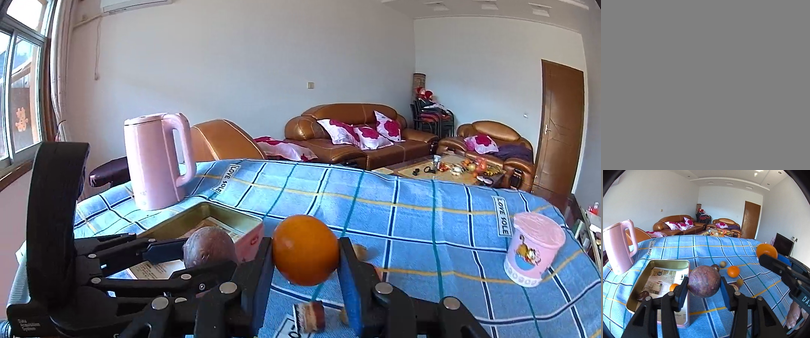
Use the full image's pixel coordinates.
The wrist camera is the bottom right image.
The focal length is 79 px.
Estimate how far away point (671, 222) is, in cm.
207.1
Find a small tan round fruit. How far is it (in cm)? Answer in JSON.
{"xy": [723, 264], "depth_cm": 31.2}
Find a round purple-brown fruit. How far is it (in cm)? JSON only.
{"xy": [704, 281], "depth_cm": 9.7}
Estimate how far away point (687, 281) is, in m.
0.108
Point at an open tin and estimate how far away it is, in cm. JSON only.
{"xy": [642, 280], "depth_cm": 17.8}
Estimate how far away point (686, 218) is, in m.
2.890
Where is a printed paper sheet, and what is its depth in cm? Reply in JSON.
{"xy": [663, 281], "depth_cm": 22.6}
